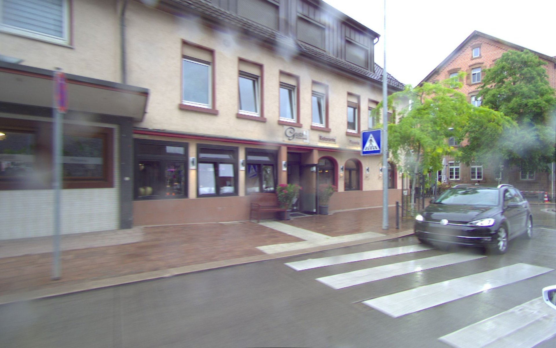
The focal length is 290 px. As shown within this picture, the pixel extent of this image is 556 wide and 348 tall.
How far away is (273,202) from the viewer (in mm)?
10804

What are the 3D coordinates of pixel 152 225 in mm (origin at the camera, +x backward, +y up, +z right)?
(-8034, -1337, -3586)

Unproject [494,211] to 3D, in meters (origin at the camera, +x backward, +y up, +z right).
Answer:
(-6.03, -0.73, 4.53)

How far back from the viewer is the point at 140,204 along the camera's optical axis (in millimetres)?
7847

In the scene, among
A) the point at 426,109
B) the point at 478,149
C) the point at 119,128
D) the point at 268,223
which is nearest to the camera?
the point at 119,128

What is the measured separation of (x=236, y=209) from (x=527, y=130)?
82.3ft

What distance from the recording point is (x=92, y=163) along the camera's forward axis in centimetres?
709

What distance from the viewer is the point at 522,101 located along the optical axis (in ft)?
81.7

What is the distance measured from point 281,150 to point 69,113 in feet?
21.9

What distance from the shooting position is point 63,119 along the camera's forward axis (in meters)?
6.61

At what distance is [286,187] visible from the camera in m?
10.8

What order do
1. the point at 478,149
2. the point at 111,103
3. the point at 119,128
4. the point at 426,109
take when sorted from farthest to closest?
the point at 478,149 → the point at 426,109 → the point at 119,128 → the point at 111,103

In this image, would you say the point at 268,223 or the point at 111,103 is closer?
the point at 111,103

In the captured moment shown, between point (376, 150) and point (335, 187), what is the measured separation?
4.62 metres

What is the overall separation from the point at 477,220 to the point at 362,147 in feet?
13.9

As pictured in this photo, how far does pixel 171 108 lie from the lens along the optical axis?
28.0ft

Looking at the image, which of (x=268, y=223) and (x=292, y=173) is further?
(x=292, y=173)

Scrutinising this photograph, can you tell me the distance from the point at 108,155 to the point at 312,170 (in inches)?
300

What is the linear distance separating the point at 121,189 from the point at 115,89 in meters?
2.51

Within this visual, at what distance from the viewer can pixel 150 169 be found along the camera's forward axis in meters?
14.7

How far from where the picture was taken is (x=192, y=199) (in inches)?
346

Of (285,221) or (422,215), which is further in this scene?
(285,221)

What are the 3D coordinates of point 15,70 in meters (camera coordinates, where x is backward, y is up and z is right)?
(-4.92, 1.75, -4.57)
